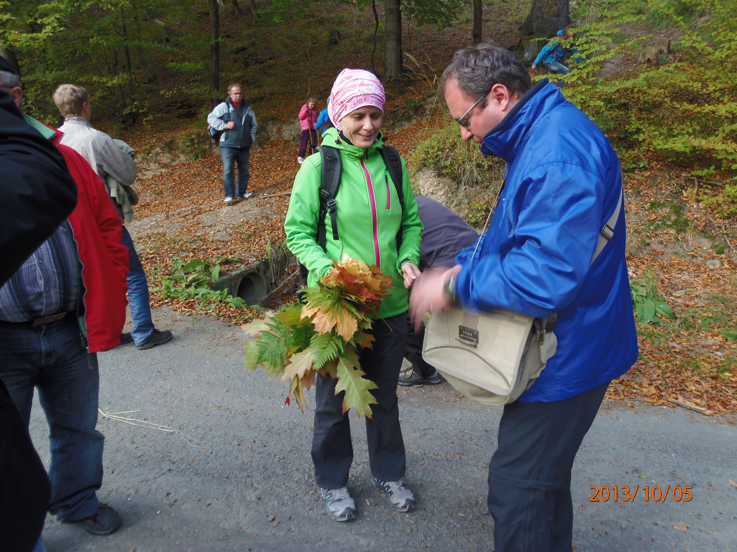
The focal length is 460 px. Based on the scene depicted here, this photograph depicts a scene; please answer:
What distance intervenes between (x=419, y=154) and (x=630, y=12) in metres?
4.08

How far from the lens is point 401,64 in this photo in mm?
15641

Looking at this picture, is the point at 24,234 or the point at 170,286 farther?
the point at 170,286

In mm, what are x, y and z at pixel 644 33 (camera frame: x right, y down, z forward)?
(9592, -8438, 16141)

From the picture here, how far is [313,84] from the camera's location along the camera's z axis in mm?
18859

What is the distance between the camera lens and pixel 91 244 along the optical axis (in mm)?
2484

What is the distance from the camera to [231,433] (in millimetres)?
3727

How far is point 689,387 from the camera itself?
4.38 m

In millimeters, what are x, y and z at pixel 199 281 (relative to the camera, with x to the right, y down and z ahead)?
(-2476, 84, 6809)

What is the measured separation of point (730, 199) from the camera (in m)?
7.10

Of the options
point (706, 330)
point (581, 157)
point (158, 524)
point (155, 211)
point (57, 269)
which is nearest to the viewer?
point (581, 157)

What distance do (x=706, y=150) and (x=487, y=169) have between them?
11.4ft

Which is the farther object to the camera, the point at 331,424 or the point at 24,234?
the point at 331,424

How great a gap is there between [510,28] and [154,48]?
53.7ft

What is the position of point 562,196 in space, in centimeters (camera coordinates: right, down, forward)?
(63, -25, 150)

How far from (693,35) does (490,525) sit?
7678 mm

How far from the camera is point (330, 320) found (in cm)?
220

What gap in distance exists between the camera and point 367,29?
78.8 feet

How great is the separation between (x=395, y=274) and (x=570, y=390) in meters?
1.19

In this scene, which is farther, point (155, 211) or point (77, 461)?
point (155, 211)

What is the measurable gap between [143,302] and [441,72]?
13.5 meters

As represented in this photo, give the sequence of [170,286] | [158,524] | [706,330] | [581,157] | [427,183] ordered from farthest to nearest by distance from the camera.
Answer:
[427,183] > [170,286] > [706,330] > [158,524] > [581,157]

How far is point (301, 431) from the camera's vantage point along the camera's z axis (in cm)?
374
